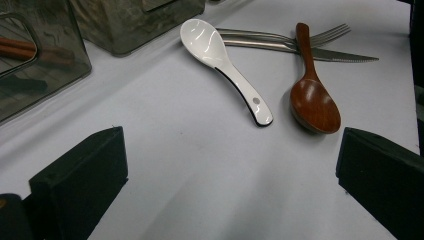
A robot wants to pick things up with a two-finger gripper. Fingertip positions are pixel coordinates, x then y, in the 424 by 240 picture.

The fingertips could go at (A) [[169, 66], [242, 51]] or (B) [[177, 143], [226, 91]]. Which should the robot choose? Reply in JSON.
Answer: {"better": "A", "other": "finger_hits_object"}

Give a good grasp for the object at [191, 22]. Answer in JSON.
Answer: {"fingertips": [[187, 76], [244, 58]]}

